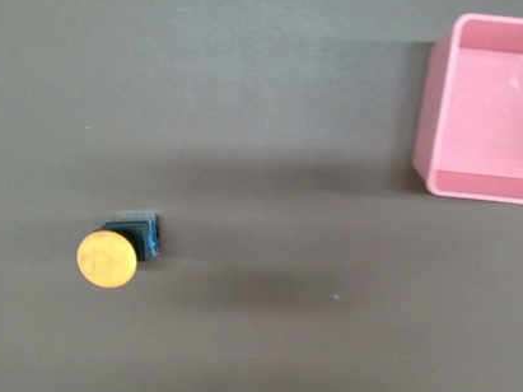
the yellow button at x=106, y=253 aperture needed: 3.9 cm.
lens-to-yellow button at x=106, y=253 distance: 31.9 cm.
